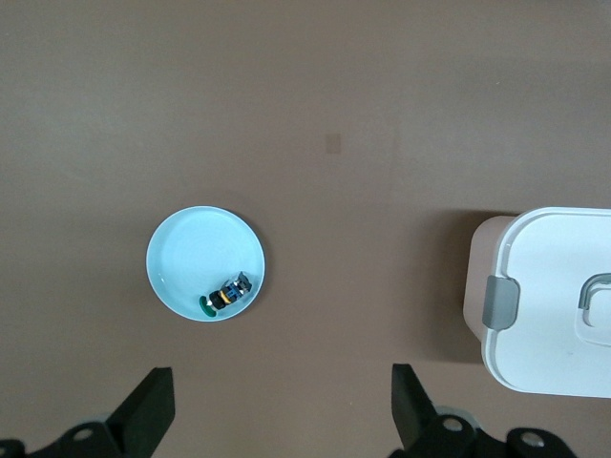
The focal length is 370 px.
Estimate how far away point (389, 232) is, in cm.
58.5
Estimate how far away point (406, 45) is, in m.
0.55
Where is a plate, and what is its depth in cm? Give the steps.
Position in the image: (202, 245)
Opposite edges: (146, 263), (263, 263)
Span in the image = 263 - 146 = 117 px
Actual span ≈ 18.4 cm
Depth = focal length × actual span / span in the image = 370 × 18.4 / 117 = 58.2 cm
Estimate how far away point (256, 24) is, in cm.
54.2
